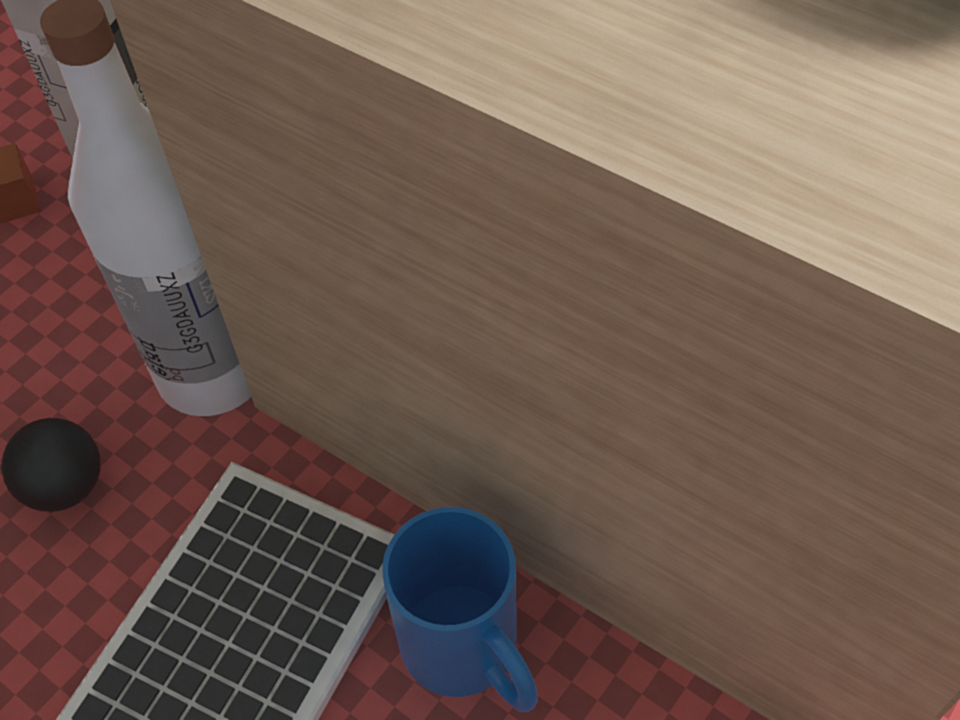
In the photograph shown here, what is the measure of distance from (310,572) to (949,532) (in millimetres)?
391

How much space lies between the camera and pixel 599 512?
1.978 ft

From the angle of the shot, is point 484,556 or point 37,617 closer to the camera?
point 484,556

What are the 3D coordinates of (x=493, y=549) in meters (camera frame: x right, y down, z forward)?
(0.007, 0.103, 0.650)

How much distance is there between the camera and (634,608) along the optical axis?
66.7 cm

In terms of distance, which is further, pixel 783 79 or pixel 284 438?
pixel 284 438

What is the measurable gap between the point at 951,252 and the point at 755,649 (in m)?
0.296

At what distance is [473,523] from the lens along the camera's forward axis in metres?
0.639

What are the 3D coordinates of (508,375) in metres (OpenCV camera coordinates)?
(0.013, 0.007, 0.553)

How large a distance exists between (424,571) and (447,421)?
0.105m

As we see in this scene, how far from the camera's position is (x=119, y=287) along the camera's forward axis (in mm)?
683

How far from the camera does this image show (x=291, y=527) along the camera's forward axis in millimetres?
726

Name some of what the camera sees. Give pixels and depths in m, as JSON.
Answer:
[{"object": "mug", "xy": [454, 589], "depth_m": 0.715}, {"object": "ball", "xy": [51, 464], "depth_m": 0.714}]

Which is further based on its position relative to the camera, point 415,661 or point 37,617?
point 37,617

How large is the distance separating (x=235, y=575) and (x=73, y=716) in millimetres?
117

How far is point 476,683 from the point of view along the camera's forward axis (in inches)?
26.34

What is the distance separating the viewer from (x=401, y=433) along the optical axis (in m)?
0.679

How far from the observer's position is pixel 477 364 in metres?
0.563
